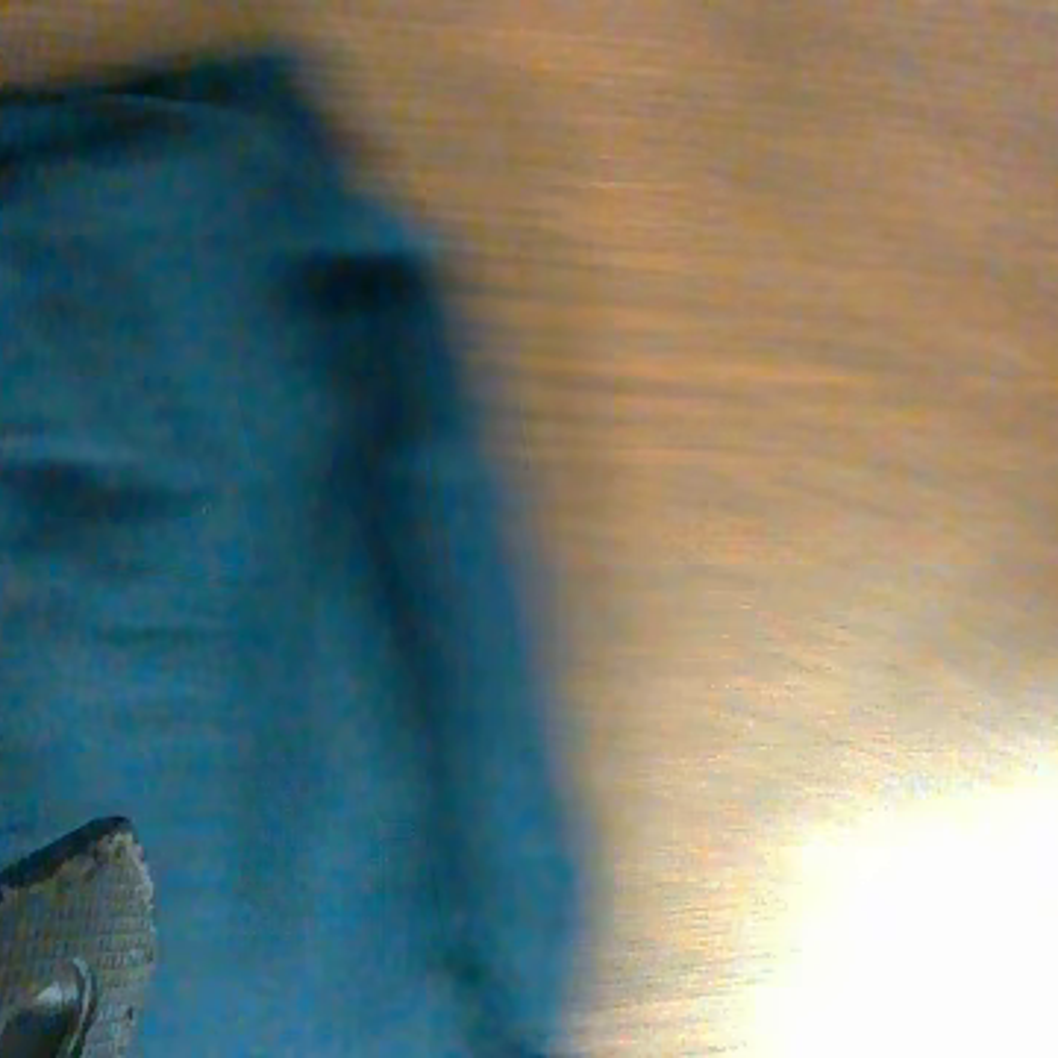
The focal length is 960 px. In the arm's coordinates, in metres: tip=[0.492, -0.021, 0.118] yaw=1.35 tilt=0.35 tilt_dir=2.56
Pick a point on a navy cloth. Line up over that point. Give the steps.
Navy cloth: at (95, 577)
Spot straight below the gripper: (544, 604)
Gap right in the picture ≈ -0.098 m
Gap up in the picture ≈ 0.008 m
Picture right, in the arm's axes = (cos(yaw), sin(yaw)) = (cos(1.35), sin(1.35)) = (0.219, 0.976)
Picture up, in the arm's axes = (-sin(yaw), cos(yaw)) = (-0.976, 0.219)
Move = gap right * picture right + gap up * picture up = -0.098 * (0.219, 0.976) + 0.008 * (-0.976, 0.219) = (-0.029, -0.094) m
Goal = tip + move = (0.492, -0.021) + (-0.029, -0.094) = (0.463, -0.115) m
Length of the move = sqrt((-0.029)^2 + (-0.094)^2) = 0.098 m
Lined up already (within 0.02 m)? 0.098 >= 0.02, so no
